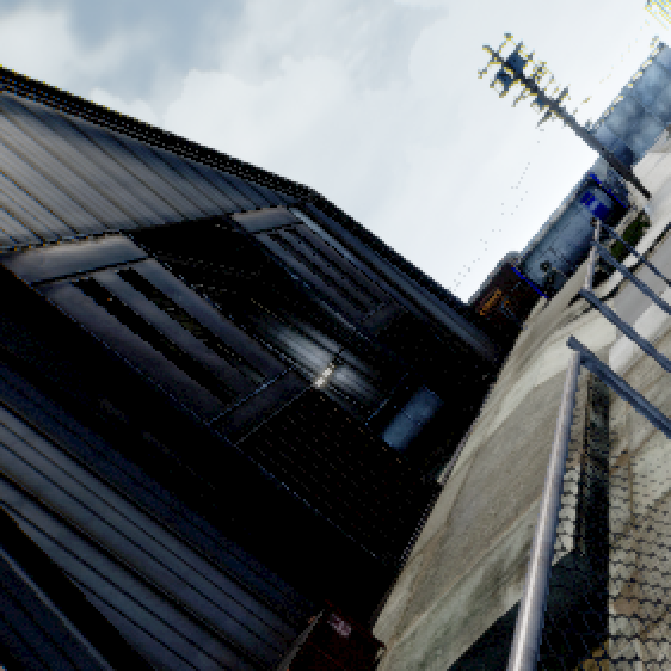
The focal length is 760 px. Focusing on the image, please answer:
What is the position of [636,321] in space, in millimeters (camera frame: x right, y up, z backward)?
(6517, 311, -15809)

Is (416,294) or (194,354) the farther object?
(416,294)

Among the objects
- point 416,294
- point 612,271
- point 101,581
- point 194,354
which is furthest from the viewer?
point 416,294

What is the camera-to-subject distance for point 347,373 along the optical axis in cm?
3713

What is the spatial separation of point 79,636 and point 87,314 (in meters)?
8.29

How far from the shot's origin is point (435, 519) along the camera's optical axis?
55.6ft

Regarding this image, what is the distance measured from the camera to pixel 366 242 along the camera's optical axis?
3414 cm

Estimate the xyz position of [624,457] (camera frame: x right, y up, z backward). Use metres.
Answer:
(3.88, -1.63, -9.62)

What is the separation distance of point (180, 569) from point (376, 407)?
24884 millimetres

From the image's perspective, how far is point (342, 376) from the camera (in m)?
37.2

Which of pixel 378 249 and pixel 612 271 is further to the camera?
pixel 378 249

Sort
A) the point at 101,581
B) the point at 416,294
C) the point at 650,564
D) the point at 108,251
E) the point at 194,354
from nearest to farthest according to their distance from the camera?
the point at 650,564 → the point at 101,581 → the point at 194,354 → the point at 108,251 → the point at 416,294

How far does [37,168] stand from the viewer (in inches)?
863

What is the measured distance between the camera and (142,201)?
24.0 metres

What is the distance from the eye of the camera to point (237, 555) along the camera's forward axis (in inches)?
556

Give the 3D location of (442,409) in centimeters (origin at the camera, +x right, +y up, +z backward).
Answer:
(475, -329, -3273)

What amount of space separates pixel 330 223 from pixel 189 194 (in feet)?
26.6

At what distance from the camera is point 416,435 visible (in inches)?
1315

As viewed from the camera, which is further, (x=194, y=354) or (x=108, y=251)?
(x=108, y=251)

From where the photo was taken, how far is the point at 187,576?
13.1 metres

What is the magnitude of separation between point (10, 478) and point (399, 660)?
22.2 ft

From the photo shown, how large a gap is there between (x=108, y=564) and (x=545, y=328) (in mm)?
18937

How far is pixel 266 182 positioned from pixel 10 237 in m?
15.0
